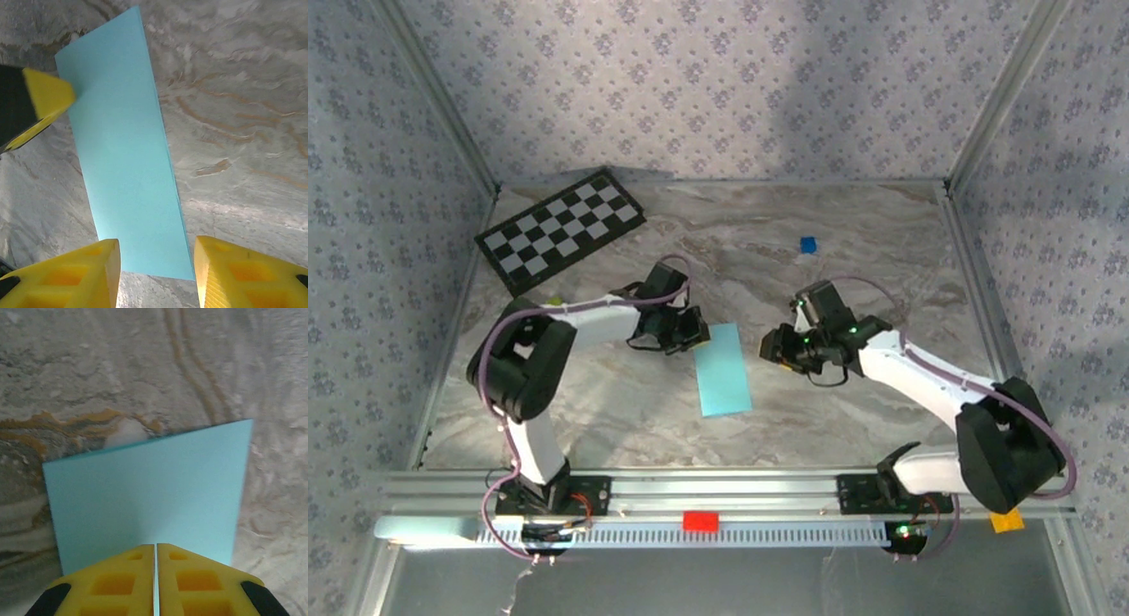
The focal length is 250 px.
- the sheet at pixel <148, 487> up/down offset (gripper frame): Up 0.020 m.
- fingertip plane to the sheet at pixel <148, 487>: 0.017 m.
